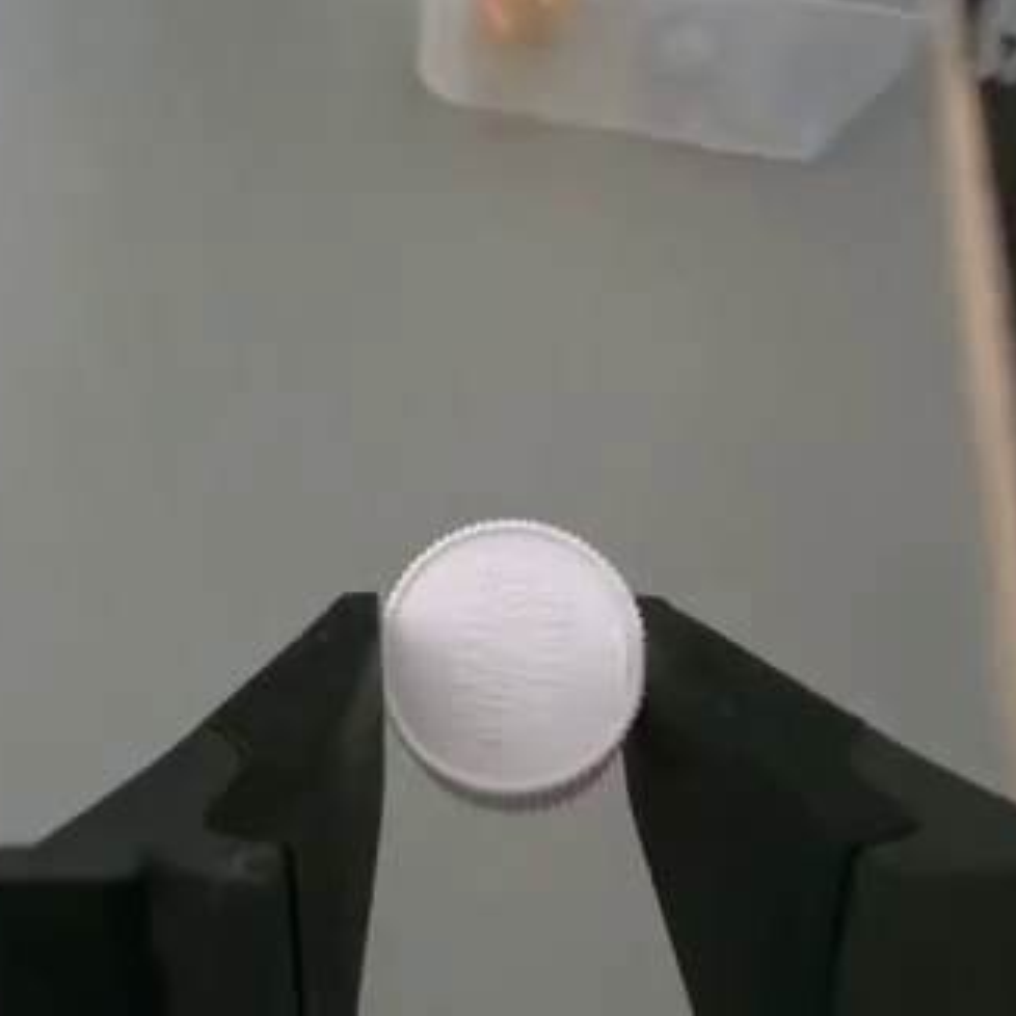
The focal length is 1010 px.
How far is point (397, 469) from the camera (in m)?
0.345
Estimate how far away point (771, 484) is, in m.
0.356
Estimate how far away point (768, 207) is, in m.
0.406
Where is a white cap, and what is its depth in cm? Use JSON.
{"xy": [515, 659], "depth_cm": 9.4}
